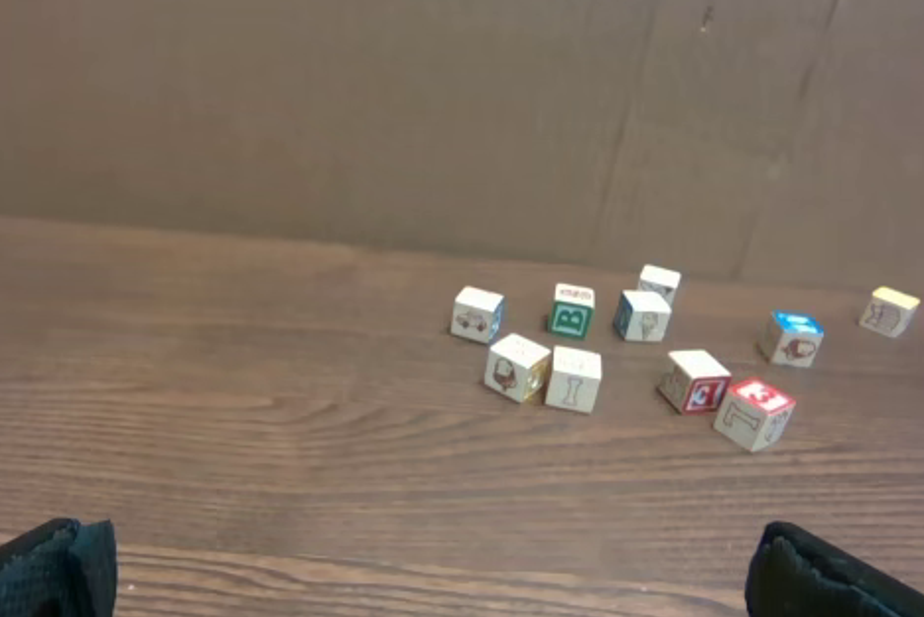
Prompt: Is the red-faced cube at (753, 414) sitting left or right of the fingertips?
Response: right

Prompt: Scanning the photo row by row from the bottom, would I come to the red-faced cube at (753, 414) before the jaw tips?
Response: no

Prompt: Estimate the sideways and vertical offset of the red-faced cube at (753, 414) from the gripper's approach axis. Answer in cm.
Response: 21 to the right; 14 down

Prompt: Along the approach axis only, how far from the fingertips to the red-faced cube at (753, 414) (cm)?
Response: 26

